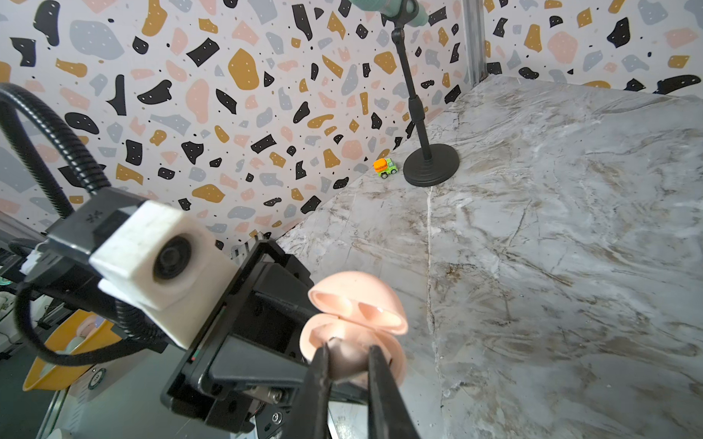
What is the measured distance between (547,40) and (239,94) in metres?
0.66

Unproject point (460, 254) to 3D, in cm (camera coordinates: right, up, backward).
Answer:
(16.9, -5.0, -40.1)

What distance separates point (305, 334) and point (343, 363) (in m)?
0.03

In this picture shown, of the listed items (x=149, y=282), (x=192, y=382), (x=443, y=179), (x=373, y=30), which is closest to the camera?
(x=149, y=282)

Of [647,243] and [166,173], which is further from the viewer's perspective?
[166,173]

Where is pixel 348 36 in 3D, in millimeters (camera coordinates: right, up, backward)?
(-7, 375, -549)

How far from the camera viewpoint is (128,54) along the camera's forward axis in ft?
1.36

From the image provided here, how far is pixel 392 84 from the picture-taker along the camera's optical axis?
64.2 cm

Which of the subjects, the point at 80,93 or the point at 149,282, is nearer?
the point at 149,282

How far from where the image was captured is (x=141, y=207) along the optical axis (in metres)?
0.10

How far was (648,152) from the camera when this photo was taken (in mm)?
379

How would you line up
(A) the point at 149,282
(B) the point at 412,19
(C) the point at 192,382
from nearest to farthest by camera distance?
1. (A) the point at 149,282
2. (C) the point at 192,382
3. (B) the point at 412,19

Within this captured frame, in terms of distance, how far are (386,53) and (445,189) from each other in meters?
0.35

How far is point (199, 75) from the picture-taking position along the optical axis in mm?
470

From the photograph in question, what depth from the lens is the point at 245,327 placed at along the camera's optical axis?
0.15m

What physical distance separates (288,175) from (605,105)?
64.5cm

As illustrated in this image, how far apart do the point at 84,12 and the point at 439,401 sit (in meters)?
0.71

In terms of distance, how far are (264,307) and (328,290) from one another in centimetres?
6.6

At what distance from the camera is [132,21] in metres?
0.40

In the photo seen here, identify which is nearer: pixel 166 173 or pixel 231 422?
pixel 231 422

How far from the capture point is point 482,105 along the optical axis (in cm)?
61.0

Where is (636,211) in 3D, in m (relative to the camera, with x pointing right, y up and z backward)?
(0.372, 0.010, -0.337)

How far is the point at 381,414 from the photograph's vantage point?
64 mm
